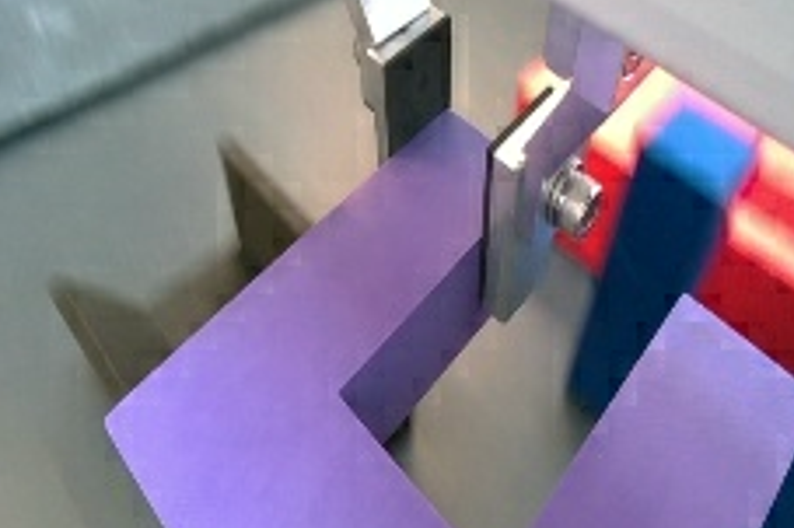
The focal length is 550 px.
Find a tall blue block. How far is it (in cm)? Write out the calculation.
Pixel: (683, 183)
Edge pixels: (614, 246), (693, 283)
Span in the image = √((693 − 614)² + (283 − 246)²) = 87 px
Real span ≈ 2.8 cm
Depth = focal length × real span ÷ span in the image = 550 × 2.8 ÷ 87 = 17.7 cm
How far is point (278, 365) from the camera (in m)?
0.117
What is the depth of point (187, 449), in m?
0.108
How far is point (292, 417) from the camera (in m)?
0.111
